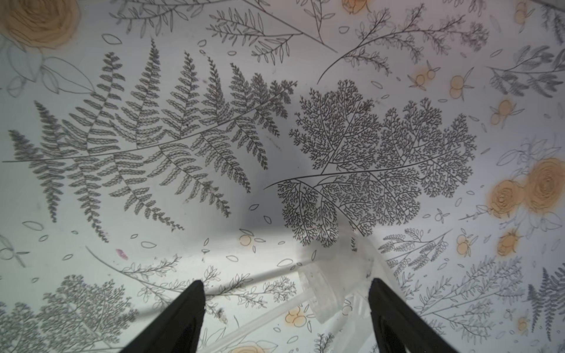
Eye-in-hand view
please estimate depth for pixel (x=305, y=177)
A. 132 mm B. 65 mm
A. 132 mm
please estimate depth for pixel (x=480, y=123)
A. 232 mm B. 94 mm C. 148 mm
C. 148 mm
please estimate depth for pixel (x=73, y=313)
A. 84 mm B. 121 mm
B. 121 mm
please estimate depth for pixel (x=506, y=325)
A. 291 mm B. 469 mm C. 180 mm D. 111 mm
C. 180 mm
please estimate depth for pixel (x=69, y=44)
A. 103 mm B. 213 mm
A. 103 mm
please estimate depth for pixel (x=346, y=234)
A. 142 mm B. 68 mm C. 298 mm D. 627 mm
A. 142 mm
